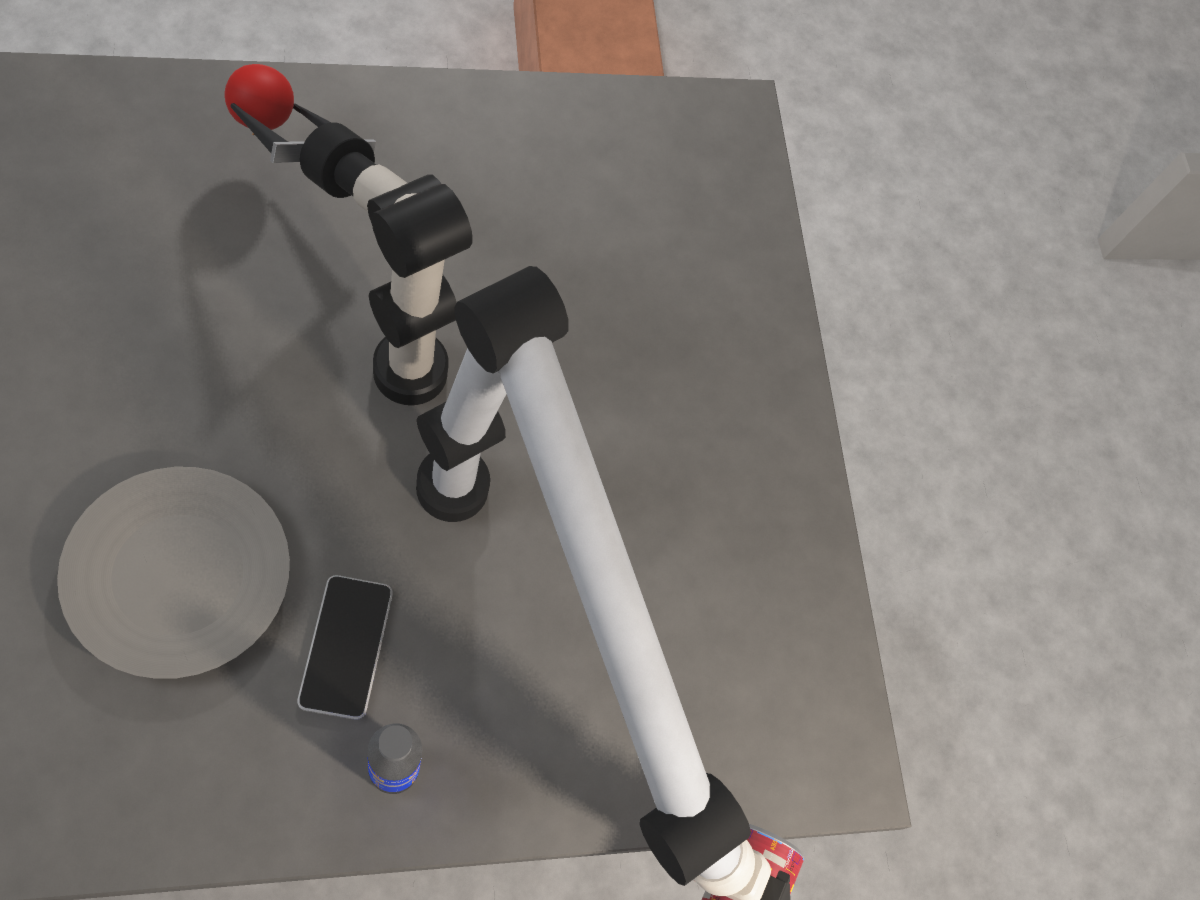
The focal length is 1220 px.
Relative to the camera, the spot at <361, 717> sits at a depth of 1.3 m.
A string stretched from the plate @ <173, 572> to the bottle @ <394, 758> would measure 0.4 m.
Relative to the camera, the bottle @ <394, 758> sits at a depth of 1.1 m.
